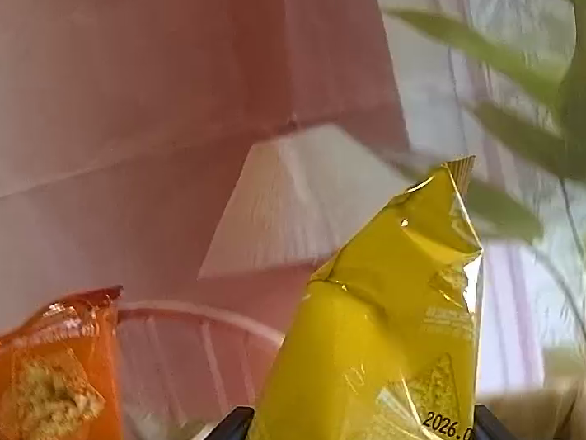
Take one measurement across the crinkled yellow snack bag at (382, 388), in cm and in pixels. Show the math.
Physical size ≈ 4.3 cm
Opposite edges: (279, 352), (472, 421)
Apparent size = sqrt((472 - 279)^2 + (421 - 352)^2) = 205 px
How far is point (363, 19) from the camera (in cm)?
55.4
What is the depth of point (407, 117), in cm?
57.0
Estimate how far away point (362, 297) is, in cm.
14.1
